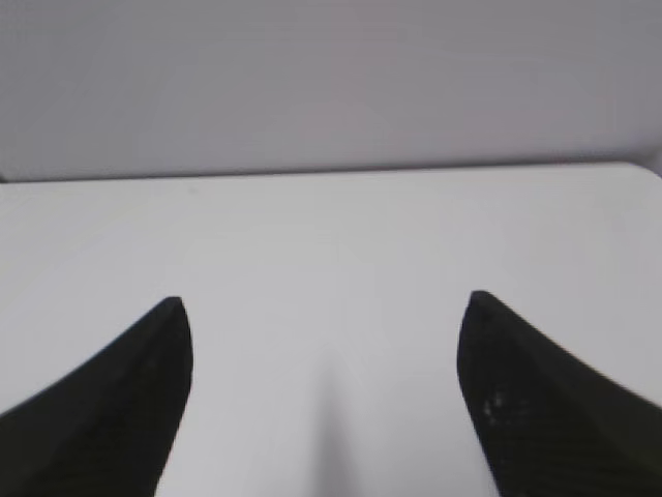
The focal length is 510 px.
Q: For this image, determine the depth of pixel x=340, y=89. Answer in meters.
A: The depth is 0.238 m.
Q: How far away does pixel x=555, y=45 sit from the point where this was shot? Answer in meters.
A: It's about 0.224 m away.
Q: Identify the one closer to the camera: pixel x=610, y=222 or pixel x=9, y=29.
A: Pixel x=9, y=29, by the look of it.
